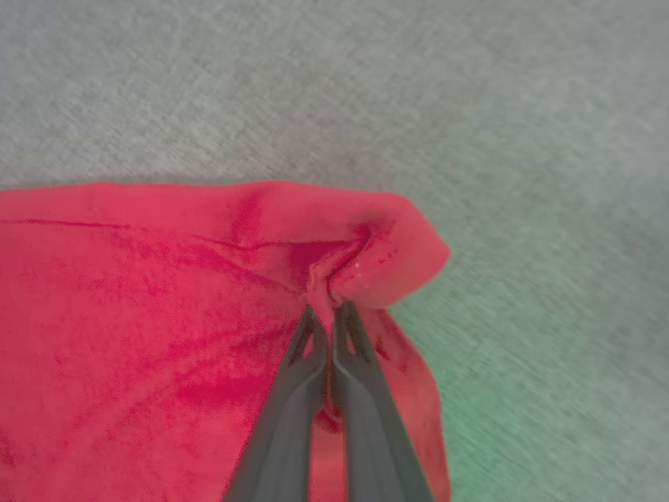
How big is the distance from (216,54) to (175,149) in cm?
3.7

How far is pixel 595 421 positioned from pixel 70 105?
0.227 metres

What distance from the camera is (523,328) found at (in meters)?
0.126

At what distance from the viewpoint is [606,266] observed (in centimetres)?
12.7

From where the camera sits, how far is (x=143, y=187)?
4.43 inches

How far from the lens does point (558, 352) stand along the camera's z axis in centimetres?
12.7

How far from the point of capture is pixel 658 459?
0.433ft

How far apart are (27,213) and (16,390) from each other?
2.53 inches

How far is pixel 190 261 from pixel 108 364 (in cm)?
4.7

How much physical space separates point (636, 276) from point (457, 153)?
0.082 meters

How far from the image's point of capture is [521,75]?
0.124m

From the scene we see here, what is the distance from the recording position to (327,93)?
12.0 centimetres

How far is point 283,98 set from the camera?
0.120 m

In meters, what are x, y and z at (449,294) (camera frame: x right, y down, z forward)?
(0.041, 0.016, 0.124)

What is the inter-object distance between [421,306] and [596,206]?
7.4cm

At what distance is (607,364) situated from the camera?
0.422ft

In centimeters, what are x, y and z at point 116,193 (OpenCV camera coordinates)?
(-7.3, -1.9, 11.1)

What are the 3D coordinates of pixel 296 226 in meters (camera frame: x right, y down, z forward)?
(-0.012, -0.007, 0.107)
